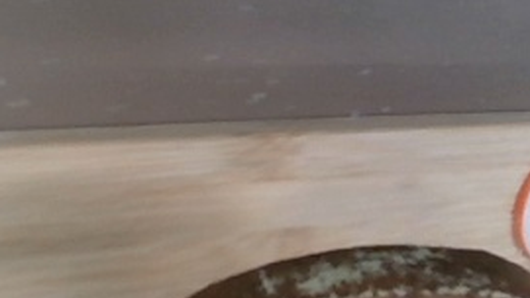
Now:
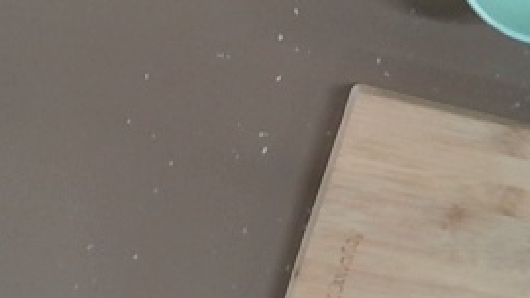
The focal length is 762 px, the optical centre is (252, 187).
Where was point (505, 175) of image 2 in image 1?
[272, 214]
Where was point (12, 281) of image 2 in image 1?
out of view
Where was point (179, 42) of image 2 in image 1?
out of view
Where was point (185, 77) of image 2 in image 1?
out of view
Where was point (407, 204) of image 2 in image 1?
out of view
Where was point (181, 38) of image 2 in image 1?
out of view
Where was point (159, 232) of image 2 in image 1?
out of view
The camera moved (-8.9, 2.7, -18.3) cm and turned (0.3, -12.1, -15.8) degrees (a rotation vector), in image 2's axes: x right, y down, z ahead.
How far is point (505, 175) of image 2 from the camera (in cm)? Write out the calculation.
Same point in image 1: (272, 214)
Lens distortion: small
Without the rotation = (272, 214) rotated by (-0.3, 12.1, 15.8) degrees = (425, 246)
Disparity in x = 425 - 505 = -80 px
Pixels from centre = 425 - 252 = 173 px
Depth = (focal length * move right - pixels from centre * move ahead) / disparity = (762 * (-8.9) - 173 * (-18.3)) / (-80) = (-6781.8 - (-3165.9)) / (-80) = -3615.9 / (-80) = 45.2 cm
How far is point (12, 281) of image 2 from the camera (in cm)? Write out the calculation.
Same point in image 1: out of view, so can't triangulate
Depth ~ 49.3 cm
